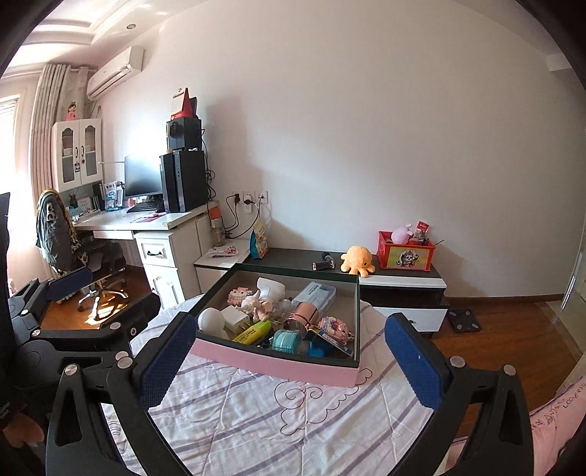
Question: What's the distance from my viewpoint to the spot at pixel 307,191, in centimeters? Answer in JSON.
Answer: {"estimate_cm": 138.0}

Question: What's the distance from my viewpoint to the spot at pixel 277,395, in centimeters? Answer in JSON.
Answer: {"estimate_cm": 26.4}

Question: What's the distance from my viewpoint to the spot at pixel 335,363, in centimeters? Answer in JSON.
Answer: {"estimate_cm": 25.8}

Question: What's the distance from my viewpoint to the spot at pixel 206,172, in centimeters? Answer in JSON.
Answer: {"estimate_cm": 144.8}

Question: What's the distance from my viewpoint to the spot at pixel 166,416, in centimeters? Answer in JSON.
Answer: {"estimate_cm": 20.8}

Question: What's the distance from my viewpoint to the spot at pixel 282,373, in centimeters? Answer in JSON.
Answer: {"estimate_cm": 28.7}

